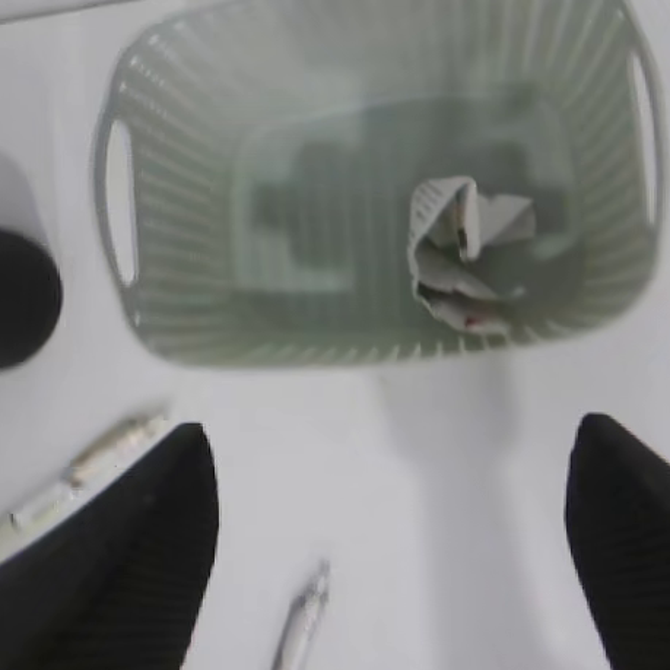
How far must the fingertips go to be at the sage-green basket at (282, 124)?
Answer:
27.6 centimetres
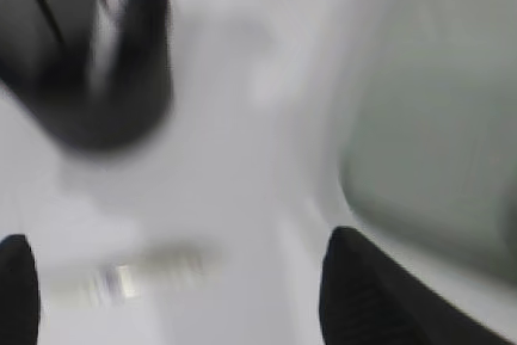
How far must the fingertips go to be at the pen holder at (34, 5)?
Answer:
19.0 centimetres
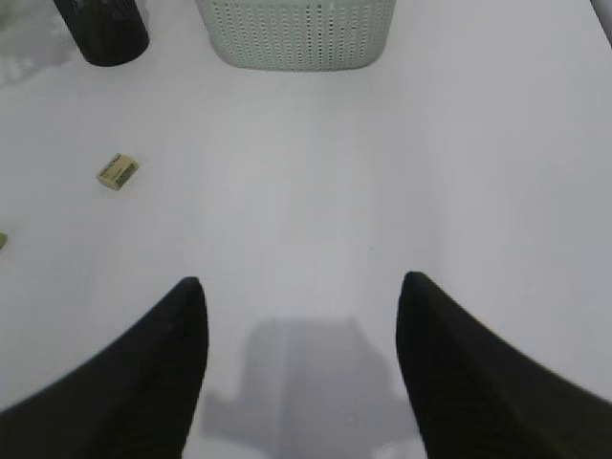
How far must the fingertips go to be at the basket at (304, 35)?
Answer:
38.6 centimetres
